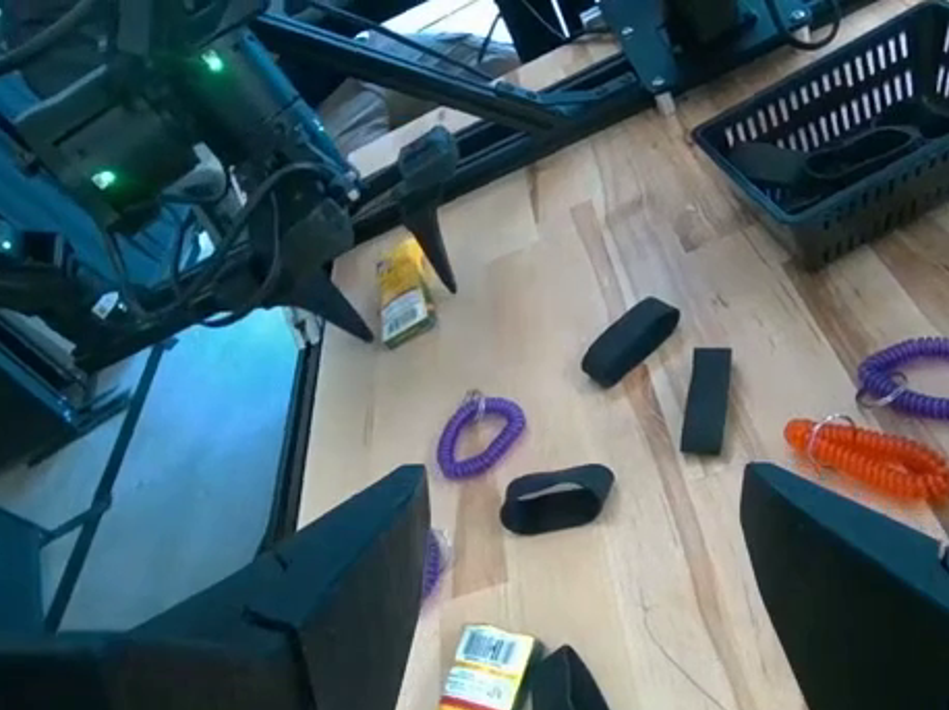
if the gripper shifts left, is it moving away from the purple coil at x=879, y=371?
Yes

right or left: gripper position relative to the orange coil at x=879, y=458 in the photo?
Left

